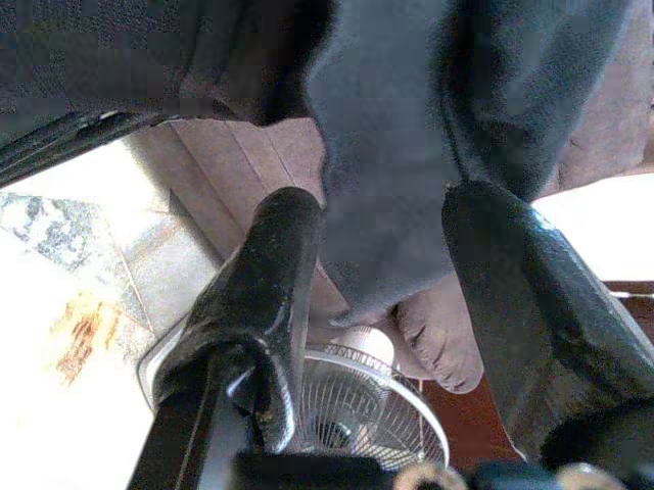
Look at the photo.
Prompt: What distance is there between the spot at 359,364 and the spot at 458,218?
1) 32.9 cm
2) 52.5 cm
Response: 2)

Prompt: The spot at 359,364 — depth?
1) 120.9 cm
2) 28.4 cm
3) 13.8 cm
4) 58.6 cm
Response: 4)

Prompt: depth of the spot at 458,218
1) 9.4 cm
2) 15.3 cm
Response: 1)

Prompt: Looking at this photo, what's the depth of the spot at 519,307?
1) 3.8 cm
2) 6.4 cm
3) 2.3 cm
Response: 2)

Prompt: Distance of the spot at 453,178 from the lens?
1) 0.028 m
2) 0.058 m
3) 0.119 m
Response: 3)

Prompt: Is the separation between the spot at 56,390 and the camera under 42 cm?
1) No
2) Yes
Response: 1)

